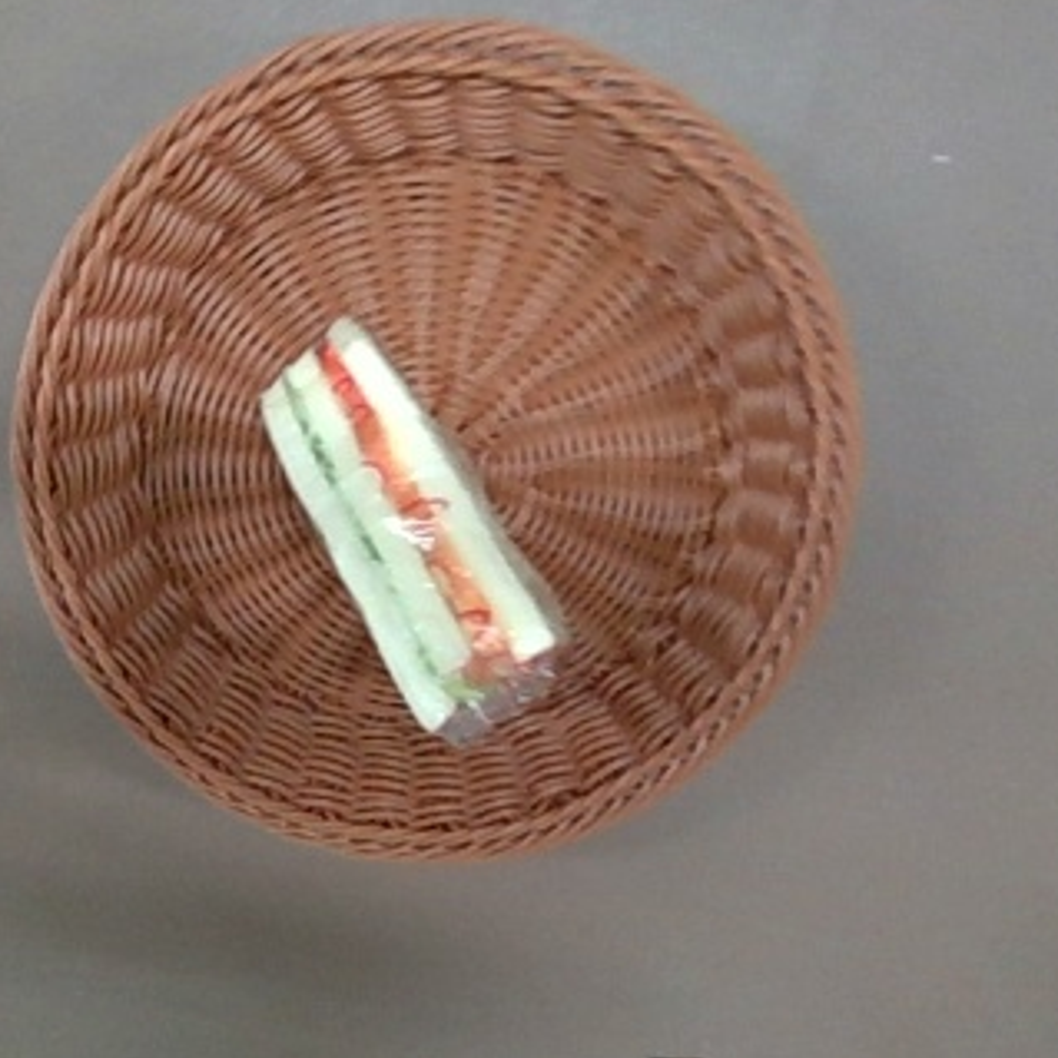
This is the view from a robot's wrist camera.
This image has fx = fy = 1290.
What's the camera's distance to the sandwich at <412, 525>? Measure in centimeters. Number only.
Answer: 41.1
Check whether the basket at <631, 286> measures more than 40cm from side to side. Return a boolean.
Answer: false
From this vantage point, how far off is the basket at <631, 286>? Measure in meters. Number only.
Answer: 0.464
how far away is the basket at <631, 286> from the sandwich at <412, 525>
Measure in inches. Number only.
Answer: 5.3
